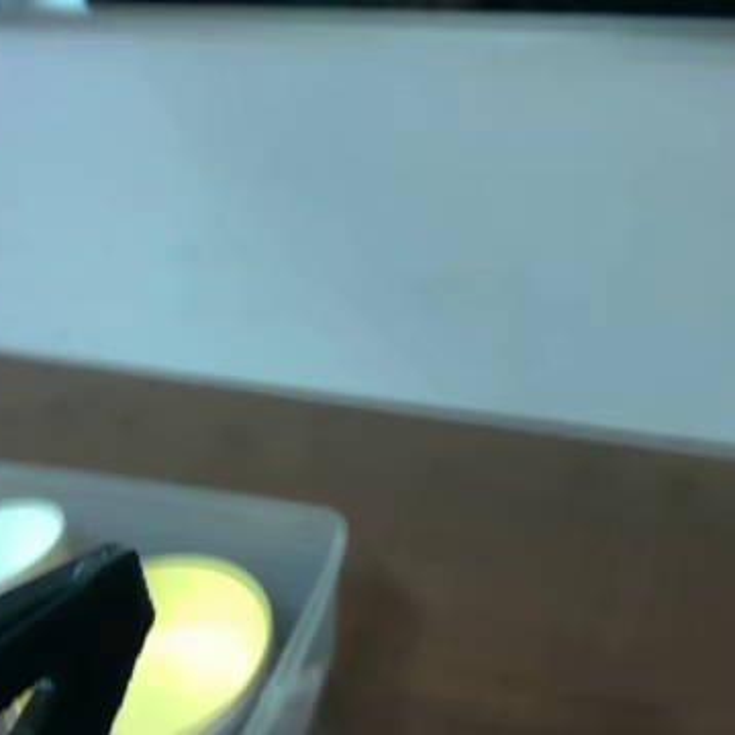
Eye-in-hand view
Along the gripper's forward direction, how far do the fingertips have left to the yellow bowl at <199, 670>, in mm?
179 millimeters
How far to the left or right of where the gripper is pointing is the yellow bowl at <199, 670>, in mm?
left by 137 millimeters
